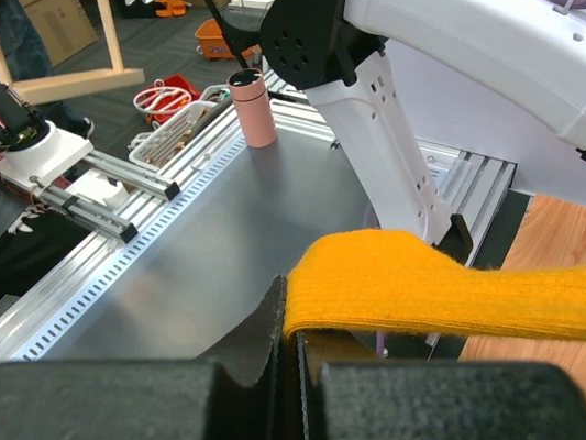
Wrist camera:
the point at (x=78, y=65) distance to camera (centimeters):
347.6
the point at (x=548, y=135) distance to camera (centimeters):
62.9
the point at (x=3, y=107) distance to camera (centimeters):
78.1
the point at (x=419, y=105) distance to camera (centimeters):
71.6
